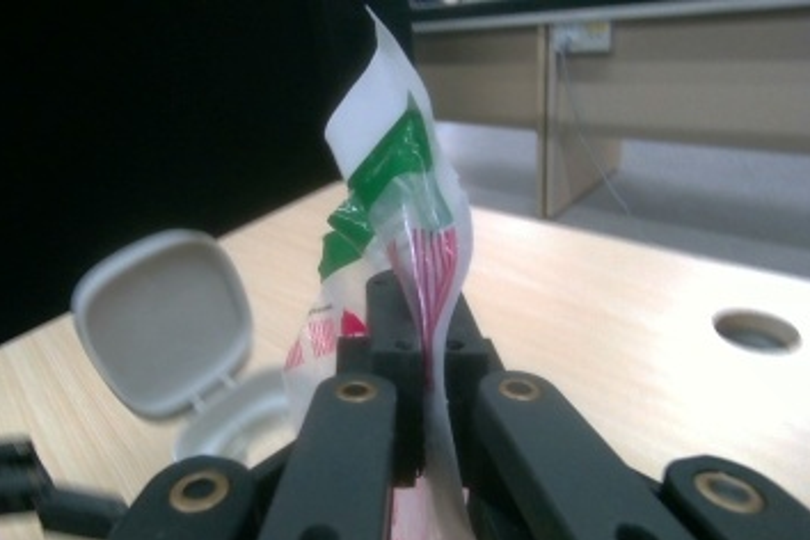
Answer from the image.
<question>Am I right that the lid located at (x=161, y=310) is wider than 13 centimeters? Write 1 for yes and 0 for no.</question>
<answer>0</answer>
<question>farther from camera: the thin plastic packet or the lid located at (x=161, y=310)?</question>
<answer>the lid</answer>
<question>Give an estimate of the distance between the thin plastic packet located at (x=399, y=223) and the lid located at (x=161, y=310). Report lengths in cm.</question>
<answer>15.6 centimeters</answer>
